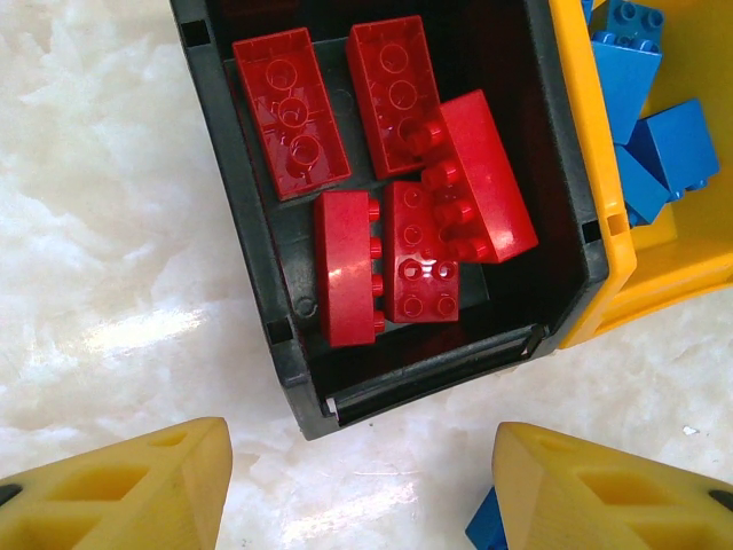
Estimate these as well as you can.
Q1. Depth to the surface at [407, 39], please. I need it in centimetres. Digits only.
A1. 20

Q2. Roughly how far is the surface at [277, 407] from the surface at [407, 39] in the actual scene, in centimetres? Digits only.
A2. 18

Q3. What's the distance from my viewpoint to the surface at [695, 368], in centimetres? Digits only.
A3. 27

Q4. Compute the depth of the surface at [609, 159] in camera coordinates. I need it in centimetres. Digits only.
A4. 16

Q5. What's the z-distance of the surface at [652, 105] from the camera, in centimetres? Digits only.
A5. 24

